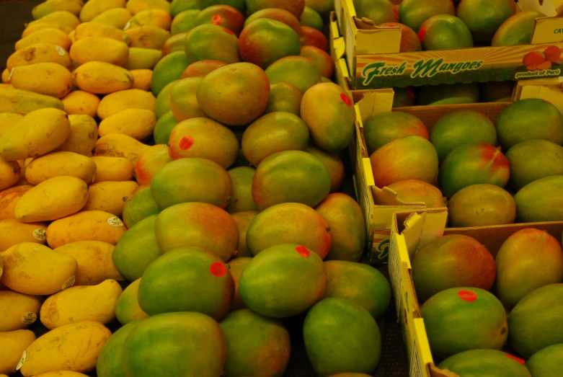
The yellow mango at (81, 305) lies at roughly 0.964 m from the camera.
For the surface at (542, 308) versus the surface at (298, 195), the deeper object is the surface at (298, 195).
Seen from the camera, the surface at (384, 156) lies at a depth of 1.043 m.
Relative to the camera, the surface at (32, 201) sits at a depth of 1.065 m.
distance from the yellow mango at (81, 305) to the surface at (384, 156) is roughly 0.441 m
